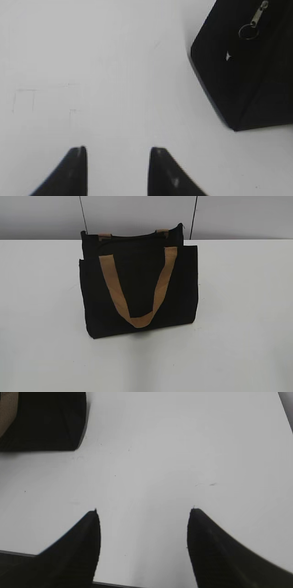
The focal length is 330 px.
How far does the TCP still need to travel forward to reach the level of the bag at pixel (x=258, y=66) (cm)? Roughly is fine.
25 centimeters
The bag at pixel (x=258, y=66) sideways from the fingers: how far (cm)? Roughly is fine.
16 centimeters right
